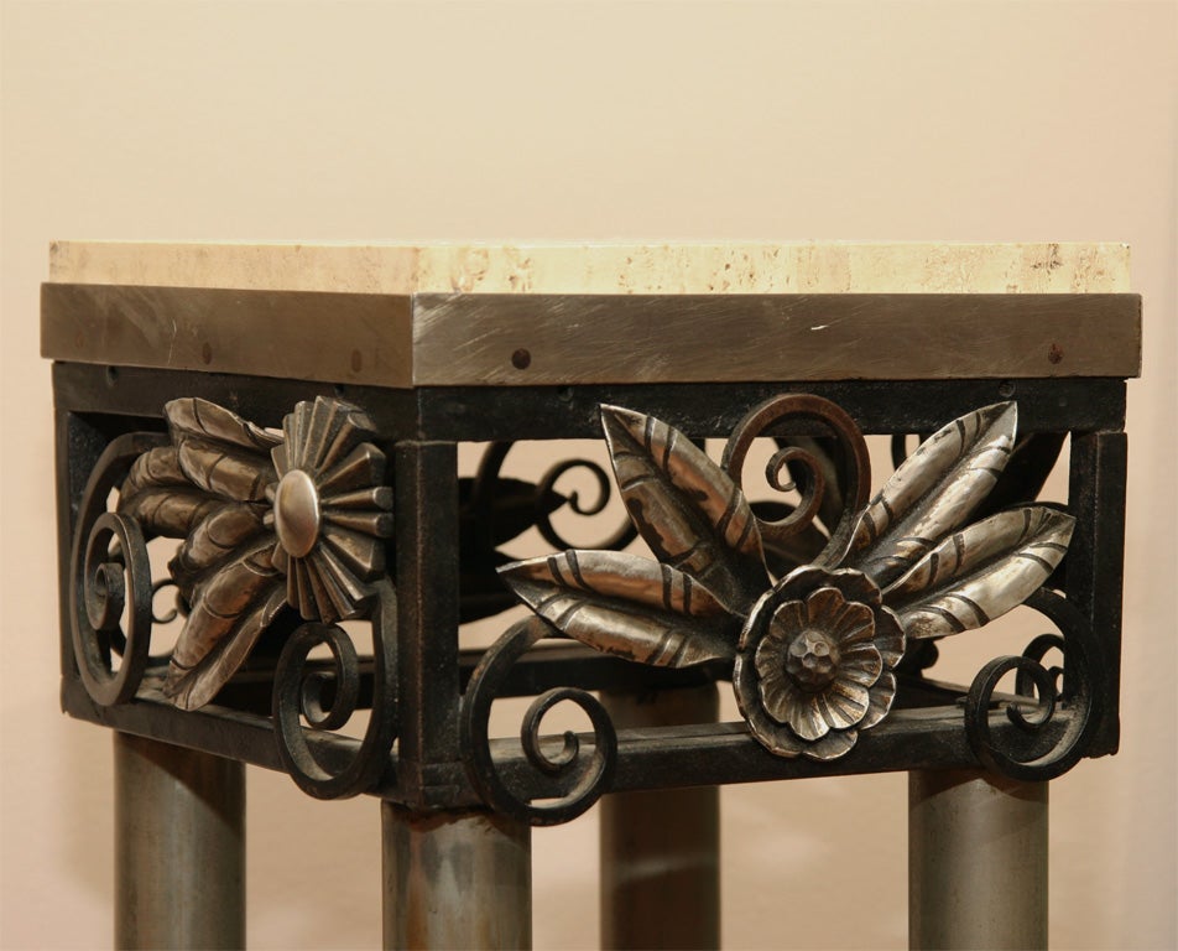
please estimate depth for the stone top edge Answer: Approximately 1.38 metres
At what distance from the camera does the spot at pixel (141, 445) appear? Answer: Approximately 1.53 metres
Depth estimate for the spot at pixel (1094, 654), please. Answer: Approximately 1.47 metres
